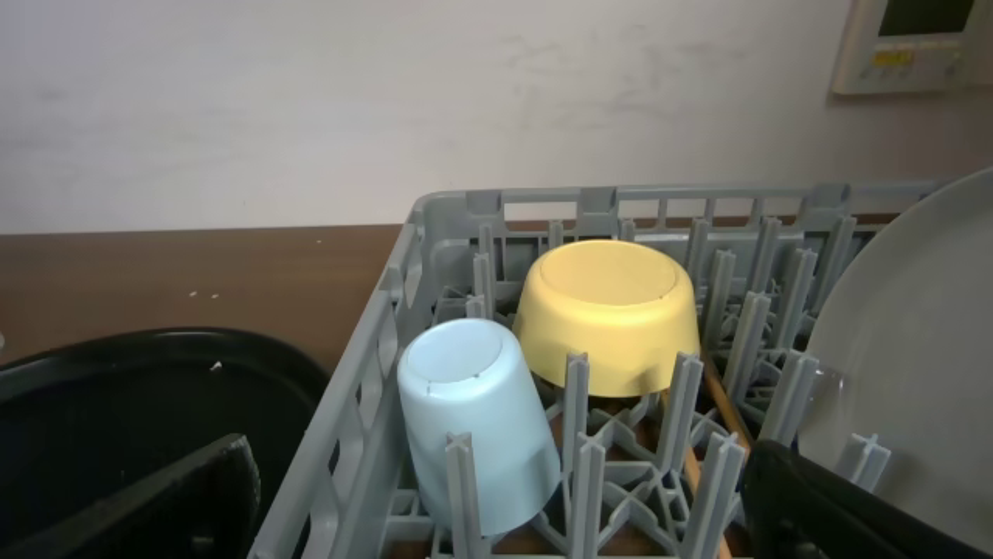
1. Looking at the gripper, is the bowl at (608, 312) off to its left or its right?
The answer is right.
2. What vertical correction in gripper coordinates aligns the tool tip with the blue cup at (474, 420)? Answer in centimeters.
Go 7.1 centimeters down.
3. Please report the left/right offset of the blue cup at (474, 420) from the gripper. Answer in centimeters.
Estimate: 0.8 centimeters left.
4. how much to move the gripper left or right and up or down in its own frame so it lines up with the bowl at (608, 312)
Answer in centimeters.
It's 6.2 centimeters right and 5.9 centimeters down.
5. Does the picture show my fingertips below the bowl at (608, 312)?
Yes.
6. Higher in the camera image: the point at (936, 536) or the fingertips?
In the camera image, the fingertips appear higher than the point at (936, 536).
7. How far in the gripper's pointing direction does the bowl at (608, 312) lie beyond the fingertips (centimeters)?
Approx. 16.8 centimeters.
